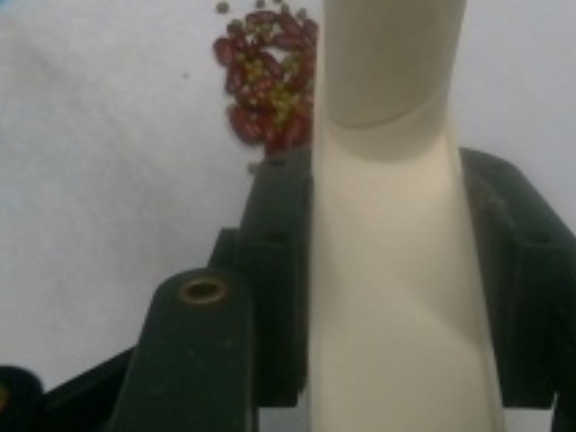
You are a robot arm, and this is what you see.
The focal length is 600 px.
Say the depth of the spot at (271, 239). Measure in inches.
The spot at (271, 239) sits about 3.2 in away.
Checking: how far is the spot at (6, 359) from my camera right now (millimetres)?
Its depth is about 170 mm.
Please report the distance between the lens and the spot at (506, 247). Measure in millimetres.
It's 80 mm away.
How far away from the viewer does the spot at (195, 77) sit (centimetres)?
Roughly 23.4 cm.
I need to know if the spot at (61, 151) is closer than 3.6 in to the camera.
no
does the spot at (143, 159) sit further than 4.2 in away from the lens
yes
